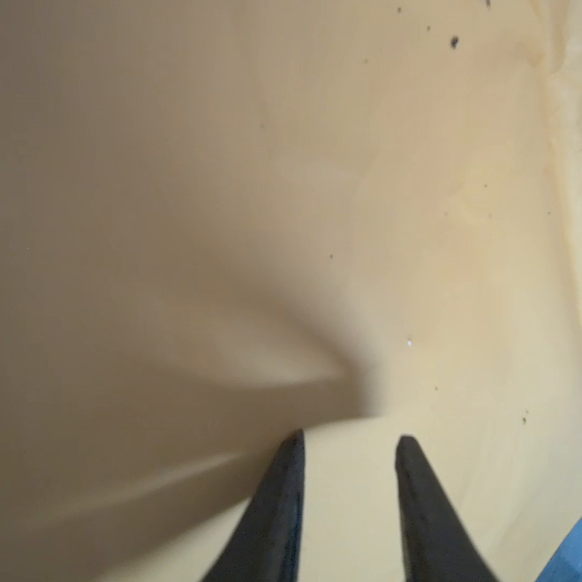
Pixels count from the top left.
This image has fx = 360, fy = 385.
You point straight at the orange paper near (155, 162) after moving 3.2 centimetres left and 7.3 centimetres up.
